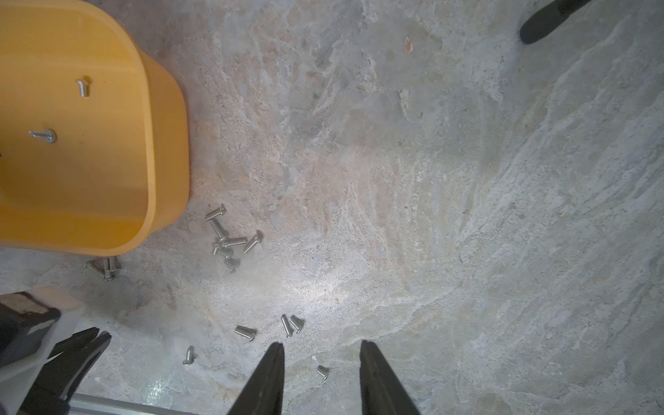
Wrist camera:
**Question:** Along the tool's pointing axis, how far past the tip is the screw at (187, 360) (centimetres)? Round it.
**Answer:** 11cm

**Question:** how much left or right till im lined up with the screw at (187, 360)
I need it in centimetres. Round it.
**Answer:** 16cm to the left

